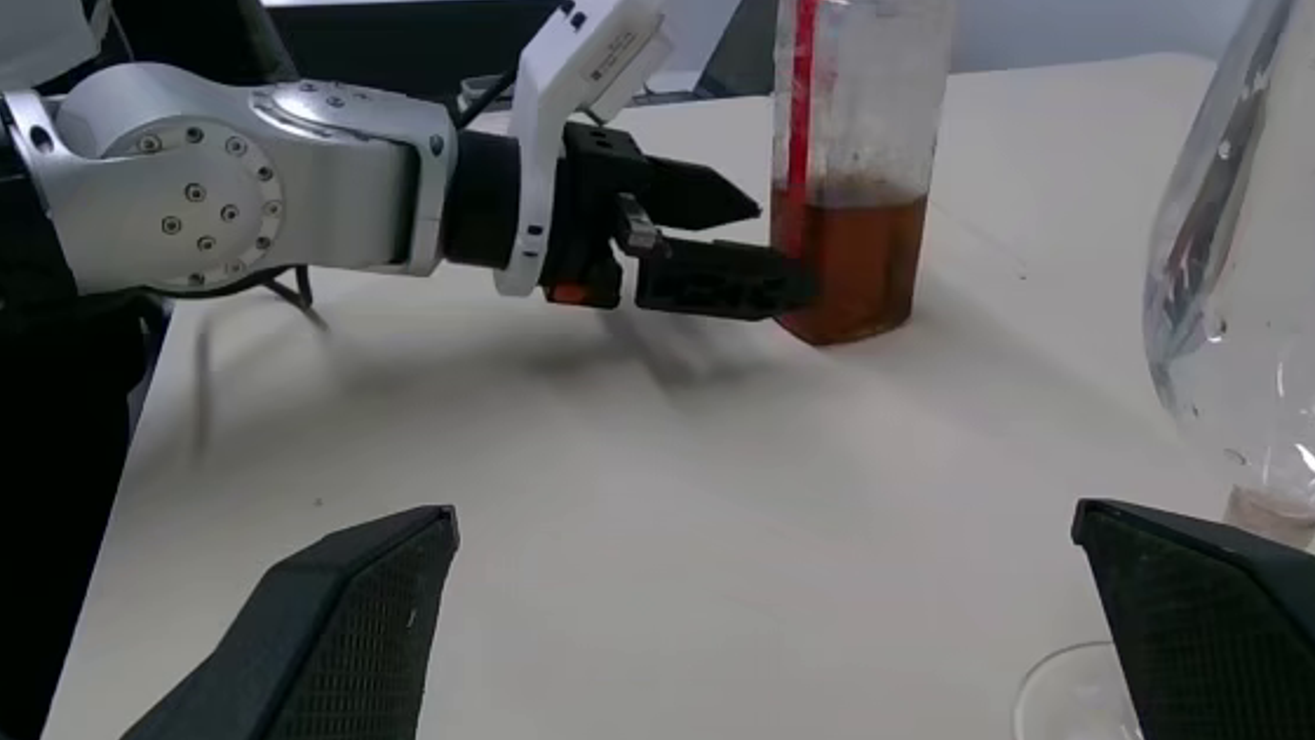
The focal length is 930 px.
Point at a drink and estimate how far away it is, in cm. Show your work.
Pixel: (851, 257)
Endpoints: (773, 113), (936, 128)
Size in the image = sqrt((936 - 773)**2 + (128 - 113)**2) = 164 px
Real size ~ 6.5 cm
Distance from the camera = focal length * real size / size in the image = 930 * 6.5 / 164 = 36.9 cm
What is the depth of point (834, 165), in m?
0.354
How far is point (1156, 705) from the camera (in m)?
0.087
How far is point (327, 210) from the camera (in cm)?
32.4
